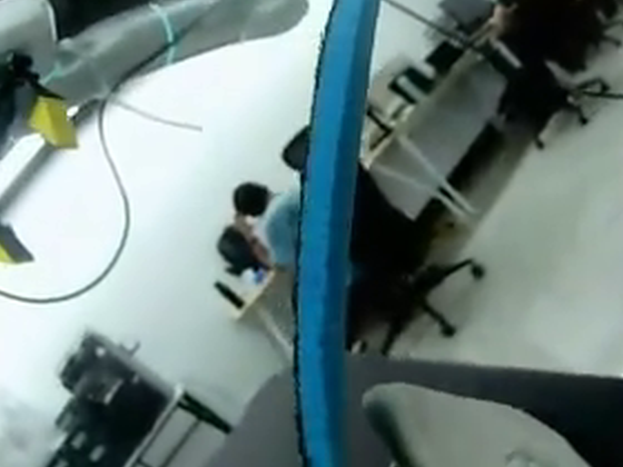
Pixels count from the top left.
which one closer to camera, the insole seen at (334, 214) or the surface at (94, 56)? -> That's the insole seen at (334, 214).
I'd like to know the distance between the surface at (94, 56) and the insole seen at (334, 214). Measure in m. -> They're about 0.567 m apart.
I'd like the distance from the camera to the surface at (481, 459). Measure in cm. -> 10.8 cm or so.
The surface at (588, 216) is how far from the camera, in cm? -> It's about 176.4 cm away.
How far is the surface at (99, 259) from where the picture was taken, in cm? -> That's 289.2 cm.
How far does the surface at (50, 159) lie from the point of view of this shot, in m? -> Estimated at 2.946 m.
